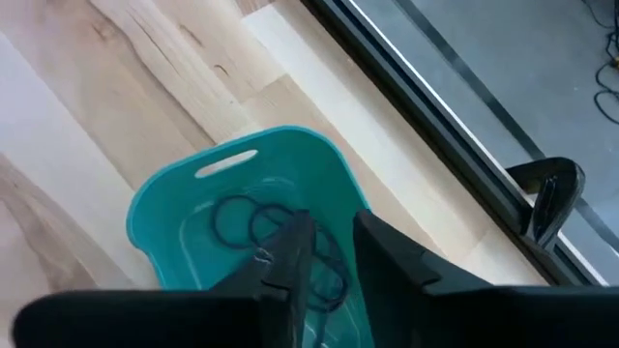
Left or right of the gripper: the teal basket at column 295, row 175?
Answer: Left.
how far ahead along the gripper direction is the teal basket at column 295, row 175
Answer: About 9.0 centimeters.
